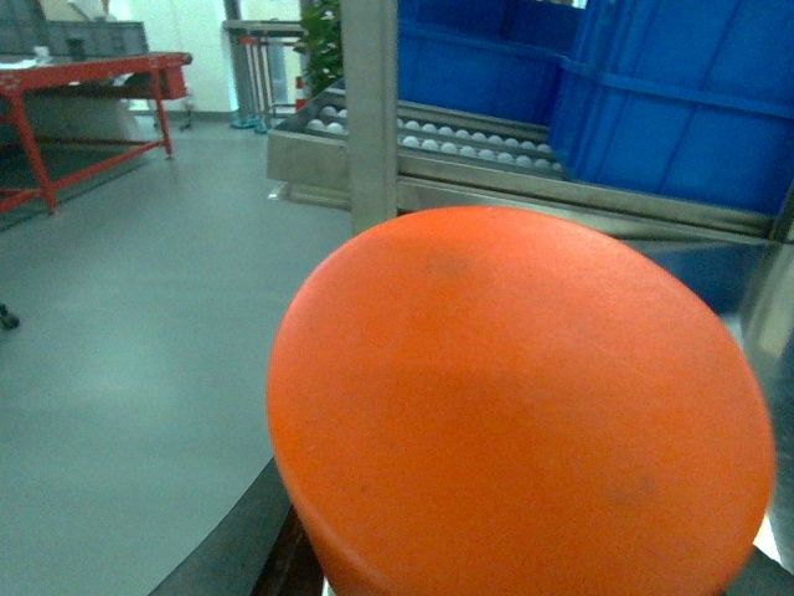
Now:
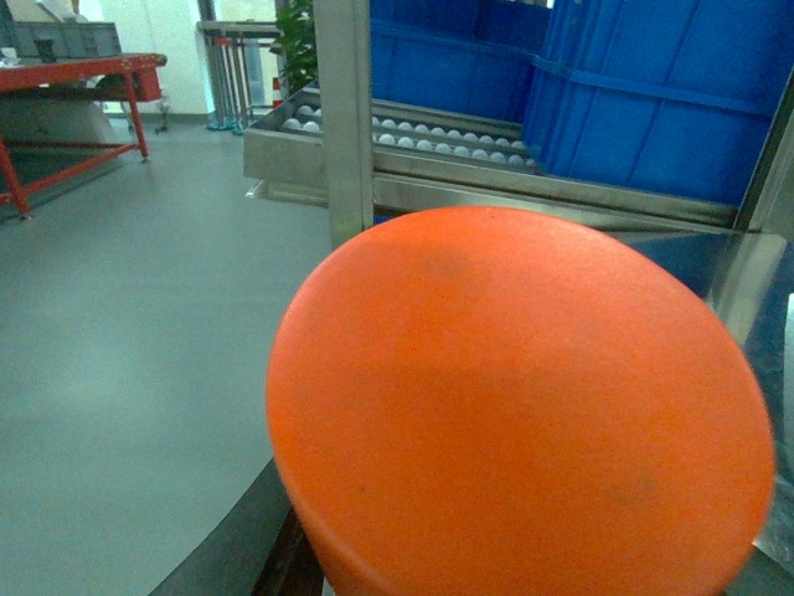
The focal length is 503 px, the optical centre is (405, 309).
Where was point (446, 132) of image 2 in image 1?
[470, 134]
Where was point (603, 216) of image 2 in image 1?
[632, 224]
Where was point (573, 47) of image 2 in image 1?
[605, 50]
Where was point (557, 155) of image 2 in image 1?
[586, 161]
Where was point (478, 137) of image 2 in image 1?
[503, 140]
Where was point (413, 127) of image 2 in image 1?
[438, 129]
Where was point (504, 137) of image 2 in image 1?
[530, 140]
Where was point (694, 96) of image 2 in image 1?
[731, 100]
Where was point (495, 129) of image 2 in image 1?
[521, 132]
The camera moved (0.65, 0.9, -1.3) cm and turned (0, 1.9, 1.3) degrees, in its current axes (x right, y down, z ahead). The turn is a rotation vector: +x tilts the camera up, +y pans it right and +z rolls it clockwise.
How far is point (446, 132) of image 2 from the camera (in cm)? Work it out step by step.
Match in image 1: (470, 134)
Lens distortion: small
Corrected for the turn = (470, 134) rotated by (0, -1.9, -1.3) degrees = (449, 133)
Disparity in x = 449 - 446 = 3 px, too small to triangulate
Depth by eye ~ 113.3 cm
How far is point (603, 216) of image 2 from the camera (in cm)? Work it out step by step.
Match in image 1: (632, 224)
Lens distortion: small
Corrected for the turn = (632, 224) rotated by (0, -1.9, -1.3) degrees = (610, 220)
Disparity in x = 610 - 603 = 7 px, too small to triangulate
Depth by eye ~ 74.3 cm
